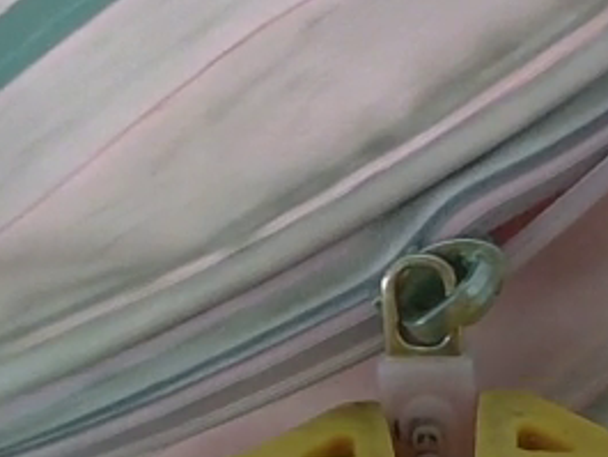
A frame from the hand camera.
Say which is nearer to the lens: point (354,246) or point (349,414).
point (349,414)

Can you estimate how far point (354,246) is from point (586,315) (centimeters)?
3.2 centimeters

Point (349,414) and point (460,223): distance (centimeters)?
3.5 centimeters

What's the distance to point (450,444) from the camera position (centimeters)?
8.3 centimeters

I'd like the distance from the camera to point (460,223). Report lengths in centimeters.
11.5 centimeters

Is point (586,315) nearer to the camera than point (331,455), or the other way round?
point (331,455)

